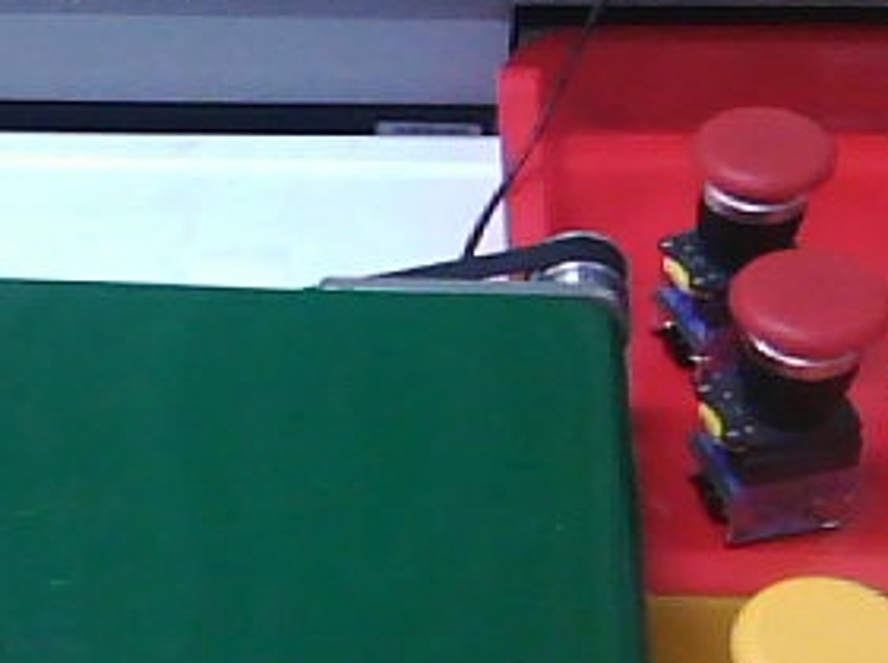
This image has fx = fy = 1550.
Which side of the image centre has room free of the red button at (x=763, y=153), left or right?
Answer:
left
A hand reaching in from which edge of the photo is less likely to knock the red button at (x=763, y=153), right or left?
Answer:
left
